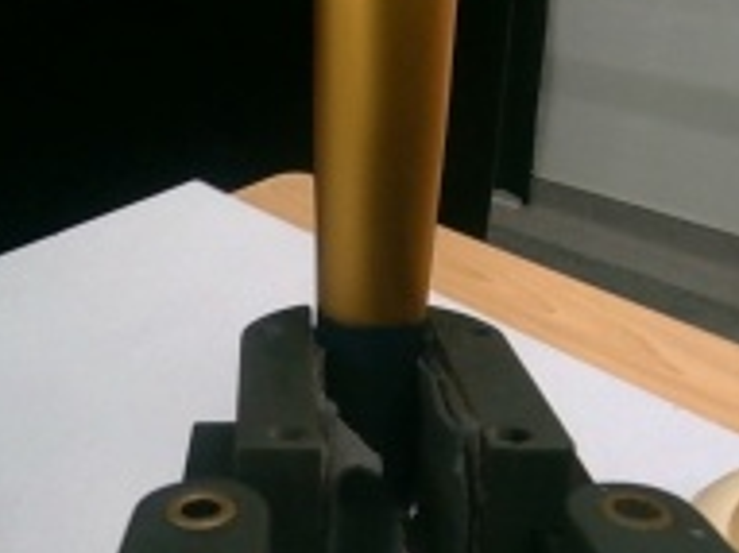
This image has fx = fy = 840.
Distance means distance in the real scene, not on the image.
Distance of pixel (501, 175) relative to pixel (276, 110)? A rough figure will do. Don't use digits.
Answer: three feet
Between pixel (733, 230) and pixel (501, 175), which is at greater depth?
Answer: pixel (501, 175)
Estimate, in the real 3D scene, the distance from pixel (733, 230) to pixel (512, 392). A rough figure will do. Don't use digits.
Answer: six feet
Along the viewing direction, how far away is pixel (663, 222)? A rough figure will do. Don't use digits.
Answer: six feet
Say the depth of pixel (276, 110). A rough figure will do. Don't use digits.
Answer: five feet
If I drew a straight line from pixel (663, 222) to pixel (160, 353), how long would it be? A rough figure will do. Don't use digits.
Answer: five feet
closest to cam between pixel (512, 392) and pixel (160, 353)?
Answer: pixel (512, 392)
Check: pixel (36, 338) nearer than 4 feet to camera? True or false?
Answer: true
